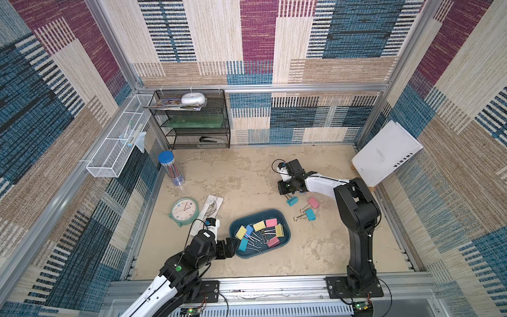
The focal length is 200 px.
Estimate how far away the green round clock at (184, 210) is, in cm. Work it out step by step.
Endpoints: (174, 221), (194, 200)
Physical span ≈ 12.7 cm
Span in pixels = √((194 − 174)² + (221 − 200)²) = 29 px
Depth = focal length × physical span ÷ span in pixels = 200 × 12.7 ÷ 29 = 87.6 cm
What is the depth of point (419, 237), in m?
0.830
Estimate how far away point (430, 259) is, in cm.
77.8
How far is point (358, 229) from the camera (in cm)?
55.6
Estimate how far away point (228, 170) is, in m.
1.131
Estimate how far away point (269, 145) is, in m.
1.265
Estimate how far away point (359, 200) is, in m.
0.592
